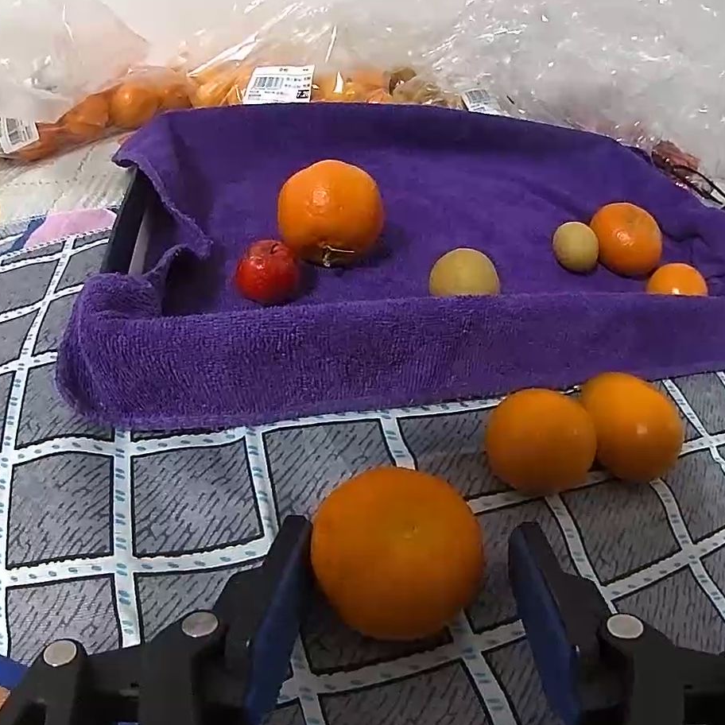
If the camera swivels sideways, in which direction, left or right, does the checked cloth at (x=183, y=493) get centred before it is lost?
left
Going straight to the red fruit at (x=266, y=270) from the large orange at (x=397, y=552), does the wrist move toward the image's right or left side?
left
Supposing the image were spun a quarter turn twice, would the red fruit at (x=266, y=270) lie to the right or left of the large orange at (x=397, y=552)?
right
